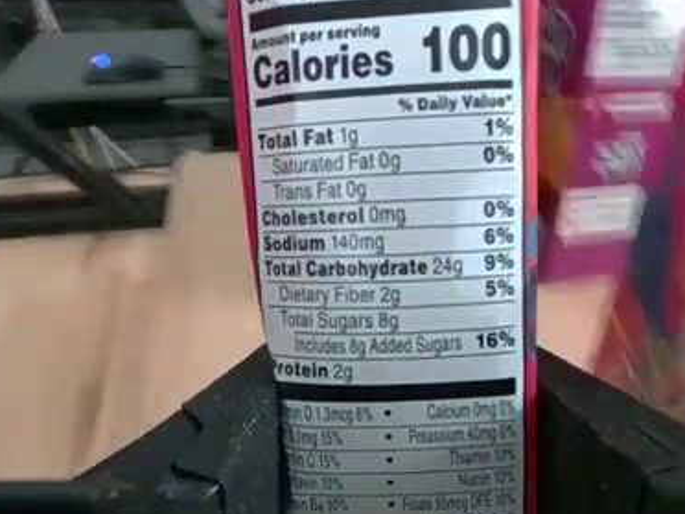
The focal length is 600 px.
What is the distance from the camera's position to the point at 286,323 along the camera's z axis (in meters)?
0.079

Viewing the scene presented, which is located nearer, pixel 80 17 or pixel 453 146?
pixel 453 146

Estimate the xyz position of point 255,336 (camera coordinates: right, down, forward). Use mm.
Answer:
(-30, 27, 201)

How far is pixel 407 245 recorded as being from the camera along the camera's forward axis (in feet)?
0.245

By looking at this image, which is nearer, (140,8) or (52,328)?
(52,328)

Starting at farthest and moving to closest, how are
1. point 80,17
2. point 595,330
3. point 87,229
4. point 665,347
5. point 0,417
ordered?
1. point 80,17
2. point 87,229
3. point 0,417
4. point 595,330
5. point 665,347

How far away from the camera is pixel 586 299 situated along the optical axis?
0.727 feet

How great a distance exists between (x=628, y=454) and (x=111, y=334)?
1.451 ft

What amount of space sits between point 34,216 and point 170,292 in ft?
1.483

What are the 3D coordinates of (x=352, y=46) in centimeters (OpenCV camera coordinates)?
(0.1, -2.5, 7.1)

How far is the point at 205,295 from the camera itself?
0.222 metres

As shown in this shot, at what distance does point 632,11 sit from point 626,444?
0.546 ft

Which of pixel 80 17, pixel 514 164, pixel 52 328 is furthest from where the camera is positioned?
pixel 80 17

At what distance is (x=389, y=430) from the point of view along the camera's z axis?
3.11 inches

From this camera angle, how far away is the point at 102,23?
2681mm

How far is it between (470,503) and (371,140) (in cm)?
5.0

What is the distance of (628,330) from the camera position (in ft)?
0.514

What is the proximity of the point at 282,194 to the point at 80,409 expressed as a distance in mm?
360

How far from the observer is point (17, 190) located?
65.7 cm

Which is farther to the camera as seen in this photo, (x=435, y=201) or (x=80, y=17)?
(x=80, y=17)

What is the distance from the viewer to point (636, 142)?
0.207 m

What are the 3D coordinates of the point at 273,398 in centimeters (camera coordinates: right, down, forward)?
(-0.9, 1.9, 7.9)

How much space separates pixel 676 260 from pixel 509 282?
0.275 ft
